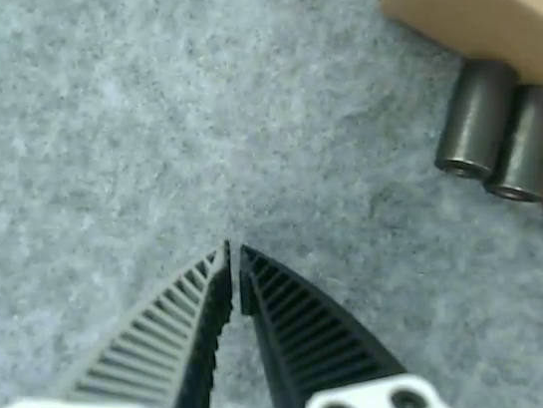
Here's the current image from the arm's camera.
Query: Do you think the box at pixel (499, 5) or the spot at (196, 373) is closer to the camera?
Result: Closer: the spot at (196, 373)
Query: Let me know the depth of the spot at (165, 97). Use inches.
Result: That's 5.7 inches.
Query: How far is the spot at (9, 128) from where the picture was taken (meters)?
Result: Approximately 0.142 meters.
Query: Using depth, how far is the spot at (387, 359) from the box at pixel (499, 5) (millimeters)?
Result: They're about 94 millimeters apart.
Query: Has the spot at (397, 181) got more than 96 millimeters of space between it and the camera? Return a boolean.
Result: true
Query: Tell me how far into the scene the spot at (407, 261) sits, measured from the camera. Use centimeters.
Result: Its depth is about 14.8 centimeters.
